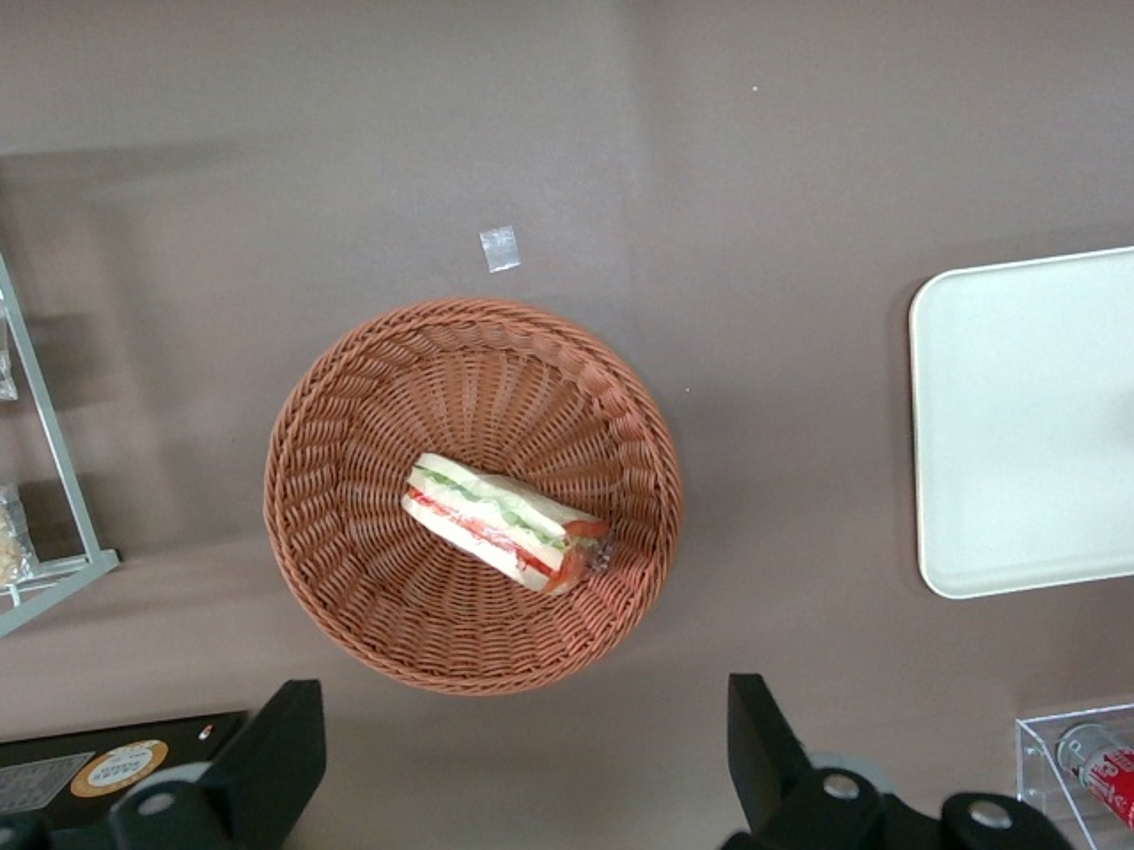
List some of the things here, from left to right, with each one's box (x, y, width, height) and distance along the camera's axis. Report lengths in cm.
white metal rack: [0, 255, 119, 381], 53.1 cm
clear plastic package: [0, 485, 37, 101], 44.6 cm
clear plastic package: [0, 301, 18, 99], 44.8 cm
brown wicker basket: [266, 299, 416, 395], 51.7 cm
wrapped sandwich: [402, 453, 208, 142], 43.3 cm
small clear plastic square: [480, 227, 41, 46], 51.1 cm
white tray: [911, 248, 223, 351], 53.2 cm
clear acrylic box: [1015, 703, 119, 147], 60.6 cm

